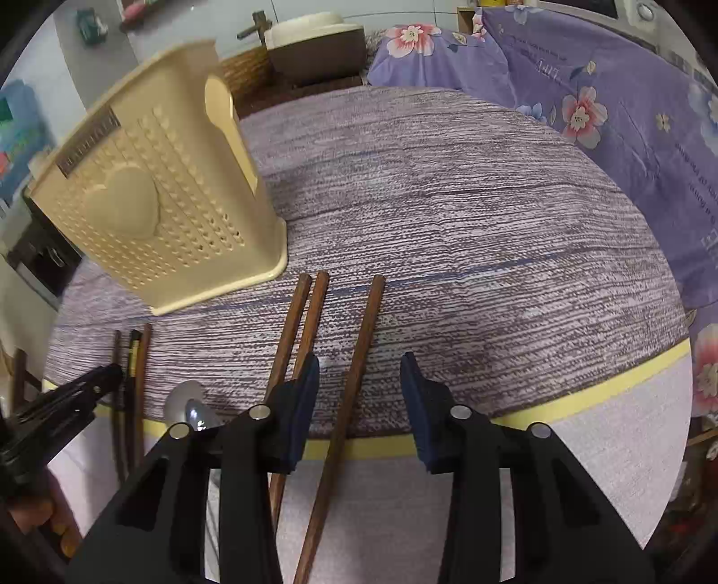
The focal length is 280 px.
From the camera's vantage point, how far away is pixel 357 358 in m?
0.139

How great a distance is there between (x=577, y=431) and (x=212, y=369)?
21.3cm

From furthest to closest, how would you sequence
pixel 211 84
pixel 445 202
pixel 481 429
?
pixel 445 202, pixel 211 84, pixel 481 429

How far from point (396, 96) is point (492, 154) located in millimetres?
217

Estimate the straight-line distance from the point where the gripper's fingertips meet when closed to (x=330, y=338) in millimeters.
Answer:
30

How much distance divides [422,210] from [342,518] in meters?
0.199

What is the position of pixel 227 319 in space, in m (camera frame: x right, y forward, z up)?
(-0.090, 0.172, -0.020)

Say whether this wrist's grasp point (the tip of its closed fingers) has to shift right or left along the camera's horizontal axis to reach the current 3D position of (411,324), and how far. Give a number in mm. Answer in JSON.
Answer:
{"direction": "right", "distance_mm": 27}

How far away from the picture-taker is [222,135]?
0.108 meters

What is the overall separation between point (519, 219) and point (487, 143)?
12.1cm

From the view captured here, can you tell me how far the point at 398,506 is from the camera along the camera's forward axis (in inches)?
3.80

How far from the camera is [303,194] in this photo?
0.233 meters

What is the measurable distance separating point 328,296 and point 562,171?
24.8 cm

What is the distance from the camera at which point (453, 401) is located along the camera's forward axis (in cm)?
8.5

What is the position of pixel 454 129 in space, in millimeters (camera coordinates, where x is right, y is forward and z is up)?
(107, 260, 181)

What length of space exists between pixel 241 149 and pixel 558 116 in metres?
0.712

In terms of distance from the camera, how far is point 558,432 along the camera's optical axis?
97 mm

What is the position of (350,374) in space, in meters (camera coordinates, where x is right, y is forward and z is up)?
(-0.005, 0.135, -0.043)

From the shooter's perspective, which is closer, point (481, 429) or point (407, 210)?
point (481, 429)

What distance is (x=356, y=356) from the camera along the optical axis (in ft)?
0.459

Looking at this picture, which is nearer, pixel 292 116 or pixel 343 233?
pixel 343 233

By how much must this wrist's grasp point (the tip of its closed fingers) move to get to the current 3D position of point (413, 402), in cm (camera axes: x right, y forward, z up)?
(1.8, -3.7, -0.4)

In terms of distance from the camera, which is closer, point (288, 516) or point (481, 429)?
point (481, 429)

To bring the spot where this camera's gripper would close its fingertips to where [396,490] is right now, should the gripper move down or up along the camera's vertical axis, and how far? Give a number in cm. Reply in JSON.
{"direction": "down", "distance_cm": 5.6}

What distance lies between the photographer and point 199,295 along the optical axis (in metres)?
0.183

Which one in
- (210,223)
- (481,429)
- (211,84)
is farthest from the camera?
(210,223)

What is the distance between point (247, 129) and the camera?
383 mm
